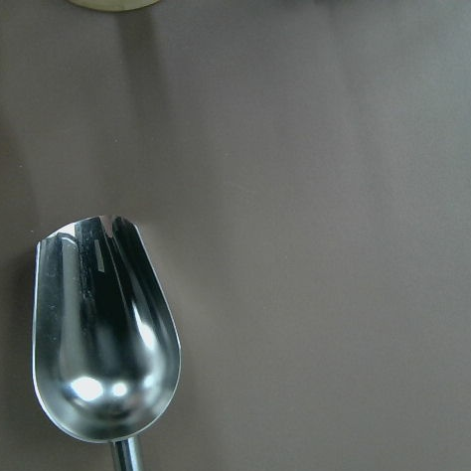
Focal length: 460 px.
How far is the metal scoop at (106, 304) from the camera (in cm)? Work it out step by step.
Physical size: about 15.0 cm
Edge pixels: (106, 216), (106, 441)
Apparent size = 441 - 216 = 225 px
Depth = focal length * physical size / apparent size = 460 * 15.0 / 225 = 30.7 cm
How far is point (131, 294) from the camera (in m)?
0.318
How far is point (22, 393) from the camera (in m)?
0.337
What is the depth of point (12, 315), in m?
0.335
